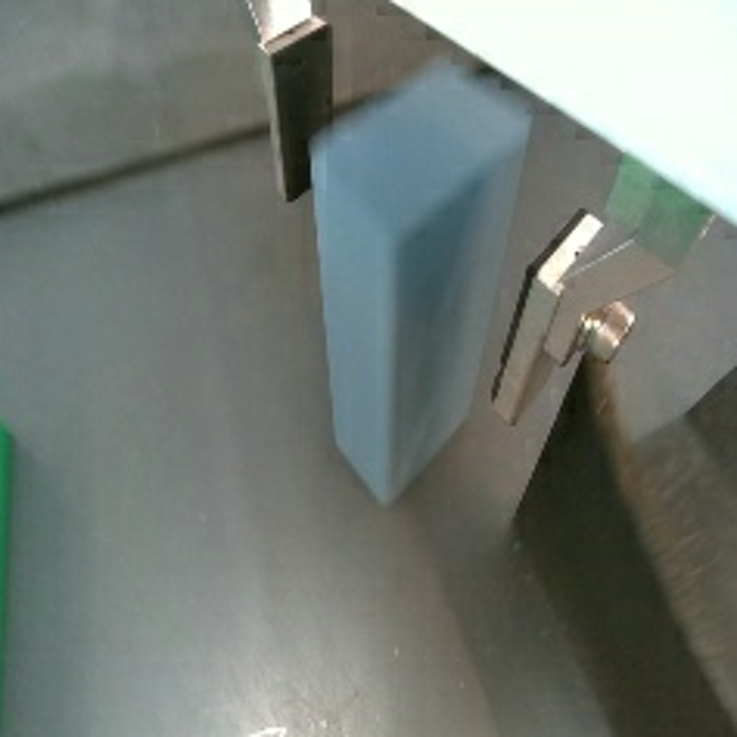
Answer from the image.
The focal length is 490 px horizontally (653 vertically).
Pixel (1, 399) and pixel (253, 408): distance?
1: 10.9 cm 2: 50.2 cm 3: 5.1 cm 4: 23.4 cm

1

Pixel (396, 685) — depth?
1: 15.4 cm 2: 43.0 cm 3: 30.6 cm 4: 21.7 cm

1

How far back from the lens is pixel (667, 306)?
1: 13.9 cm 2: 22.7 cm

2

